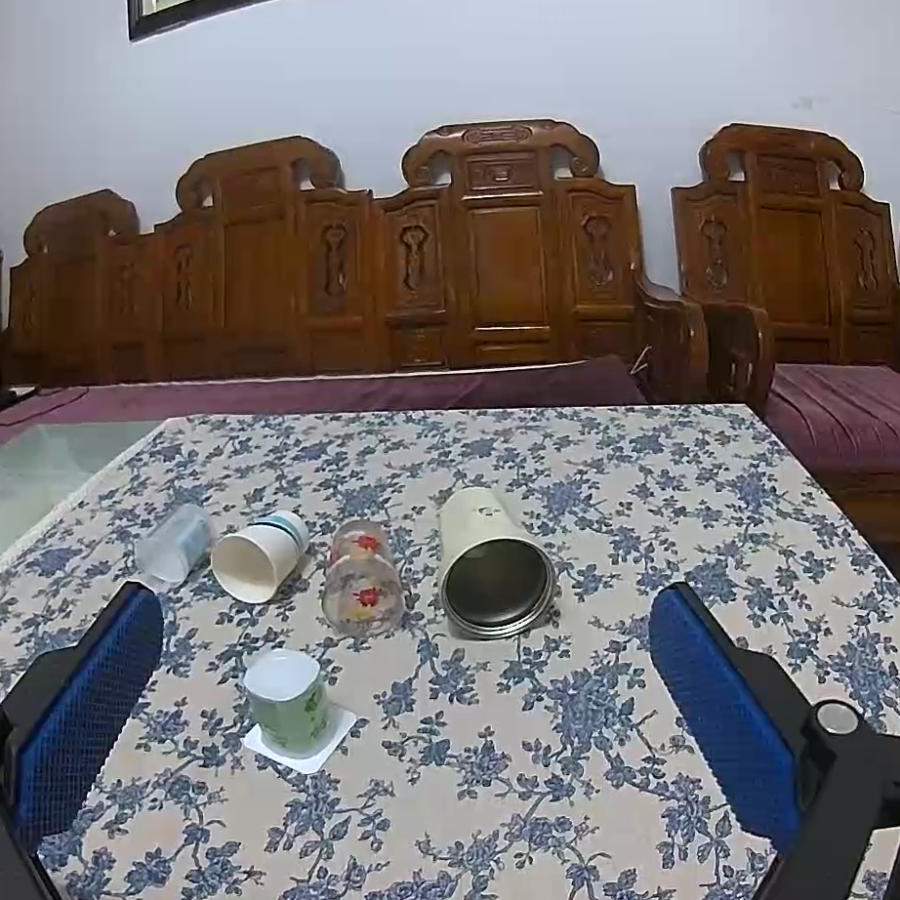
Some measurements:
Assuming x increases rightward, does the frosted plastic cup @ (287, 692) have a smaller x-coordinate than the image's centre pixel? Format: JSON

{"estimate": "yes"}

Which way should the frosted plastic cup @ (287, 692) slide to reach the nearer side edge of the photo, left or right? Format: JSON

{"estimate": "left"}

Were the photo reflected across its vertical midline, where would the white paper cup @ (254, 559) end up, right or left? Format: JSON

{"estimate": "right"}

